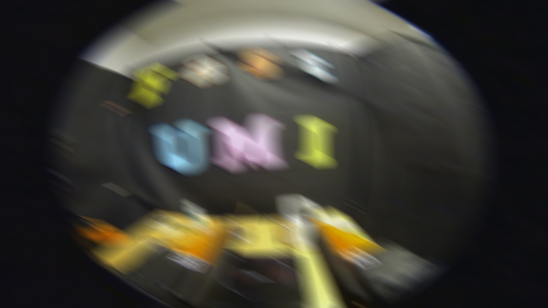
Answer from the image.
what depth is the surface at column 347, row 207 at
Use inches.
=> 40.4
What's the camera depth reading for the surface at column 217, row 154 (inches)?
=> 34.6
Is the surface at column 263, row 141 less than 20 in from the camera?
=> no
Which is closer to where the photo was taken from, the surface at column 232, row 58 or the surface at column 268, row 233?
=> surface at column 268, row 233
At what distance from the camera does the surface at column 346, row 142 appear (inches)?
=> 40.0
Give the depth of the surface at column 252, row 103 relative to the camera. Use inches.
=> 35.6
